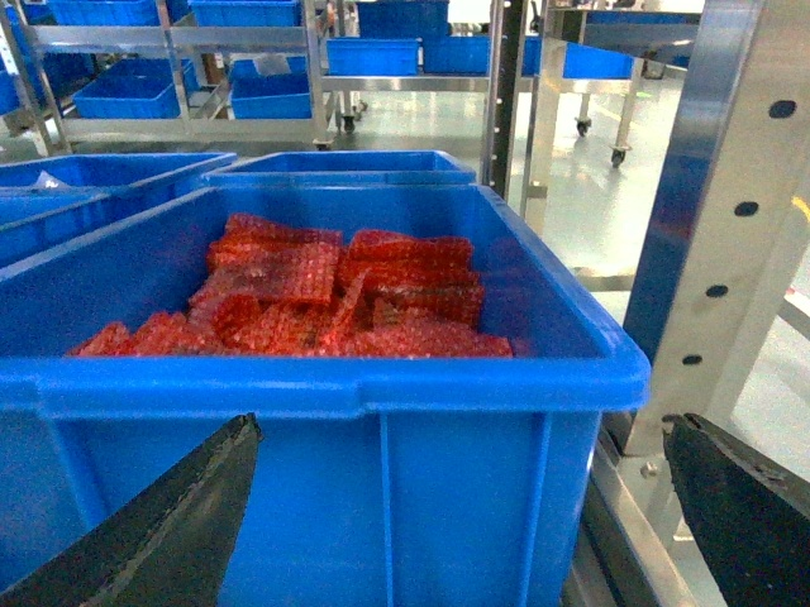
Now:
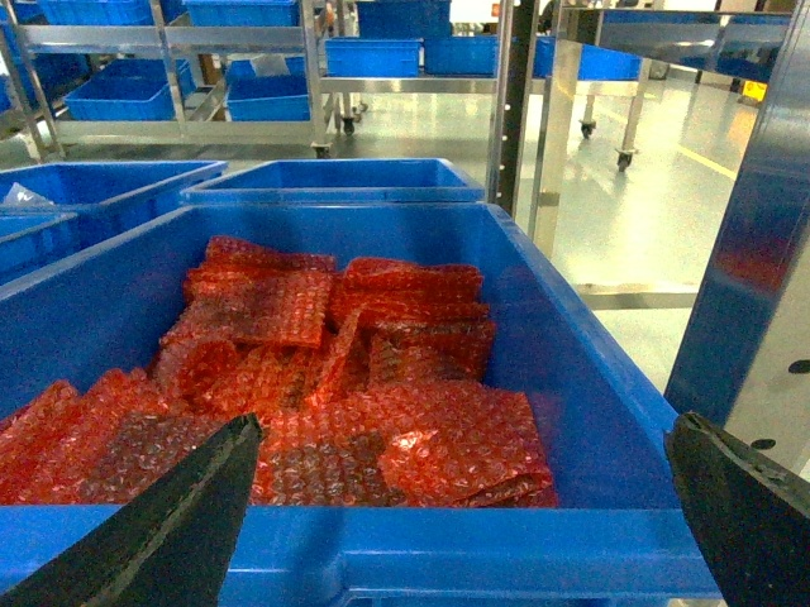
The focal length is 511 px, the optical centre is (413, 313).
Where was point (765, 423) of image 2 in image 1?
[691, 341]
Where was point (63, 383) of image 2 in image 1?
[117, 324]
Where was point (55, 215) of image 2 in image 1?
[90, 195]
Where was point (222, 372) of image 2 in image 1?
[246, 321]
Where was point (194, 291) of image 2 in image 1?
[216, 260]
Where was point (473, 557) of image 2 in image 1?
[450, 382]
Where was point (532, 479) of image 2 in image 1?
hidden
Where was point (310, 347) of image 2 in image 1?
[321, 304]
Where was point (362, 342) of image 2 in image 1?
[367, 303]
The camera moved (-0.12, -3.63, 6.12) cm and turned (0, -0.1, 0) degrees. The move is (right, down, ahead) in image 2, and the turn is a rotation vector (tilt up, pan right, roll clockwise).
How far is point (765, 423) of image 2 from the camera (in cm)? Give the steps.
Same point in image 1: (691, 341)
Lens distortion: small
Corrected for the turn = (691, 341) rotated by (0, 0.1, 0) degrees = (692, 341)
Disparity in y = 341 − 423 = -82 px
Pixels from centre = 341 − 313 = 28 px
Depth = (focal length × move down − pixels from centre × move ahead) / disparity = (511 × (-3.63) − 28 × 6.12) / (-82) = (-1854.93 − 171.36) / (-82) = -2026.29 / (-82) = 24.7 cm
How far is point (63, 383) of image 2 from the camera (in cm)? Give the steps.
Same point in image 1: (117, 324)
Lens distortion: small
Corrected for the turn = (117, 324) rotated by (0, 0.1, 0) degrees = (118, 324)
Disparity in y = 324 − 383 = -59 px
Pixels from centre = 324 − 313 = 11 px
Depth = (focal length × move down − pixels from centre × move ahead) / disparity = (511 × (-3.63) − 11 × 6.12) / (-59) = (-1854.93 − 67.32) / (-59) = -1922.25 / (-59) = 32.6 cm
